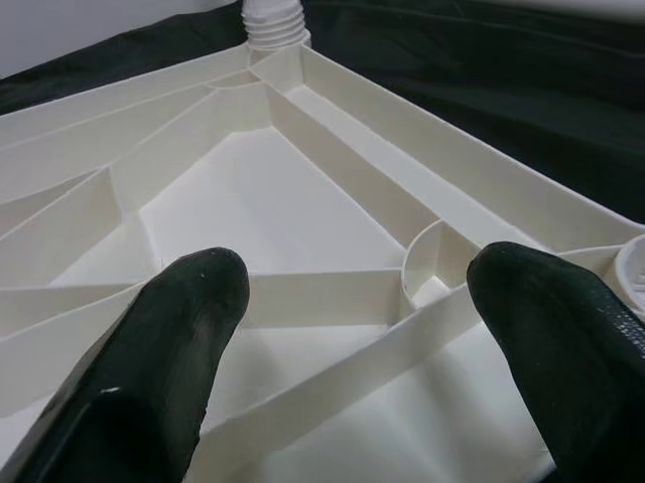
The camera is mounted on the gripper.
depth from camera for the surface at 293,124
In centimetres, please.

Roughly 28.6 centimetres

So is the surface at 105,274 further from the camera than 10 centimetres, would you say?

Yep

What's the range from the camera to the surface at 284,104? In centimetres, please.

Roughly 29.1 centimetres

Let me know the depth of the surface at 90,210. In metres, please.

Roughly 0.227 metres

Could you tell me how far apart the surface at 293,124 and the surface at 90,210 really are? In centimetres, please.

Roughly 13.9 centimetres

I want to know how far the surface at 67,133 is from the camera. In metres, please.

Roughly 0.268 metres

